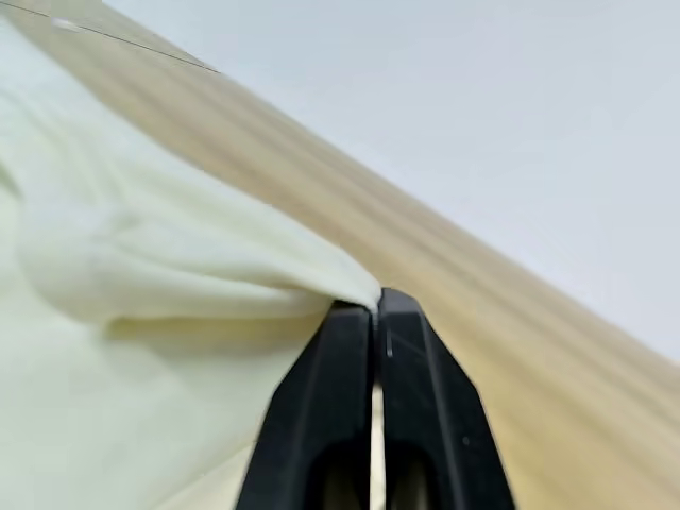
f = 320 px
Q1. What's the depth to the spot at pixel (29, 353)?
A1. Approximately 7.7 inches

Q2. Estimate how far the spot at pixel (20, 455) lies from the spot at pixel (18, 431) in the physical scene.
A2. Approximately 0.6 inches

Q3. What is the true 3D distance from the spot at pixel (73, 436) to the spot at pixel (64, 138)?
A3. Approximately 8.3 inches

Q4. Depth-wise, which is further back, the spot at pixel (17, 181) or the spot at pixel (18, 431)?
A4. The spot at pixel (17, 181)

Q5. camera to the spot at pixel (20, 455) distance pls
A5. Approximately 6.8 inches

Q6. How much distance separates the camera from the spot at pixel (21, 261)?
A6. Approximately 8.2 inches

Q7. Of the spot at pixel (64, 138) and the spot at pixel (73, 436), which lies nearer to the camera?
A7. The spot at pixel (73, 436)

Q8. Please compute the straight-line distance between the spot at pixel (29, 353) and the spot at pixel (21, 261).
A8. Approximately 2.4 inches

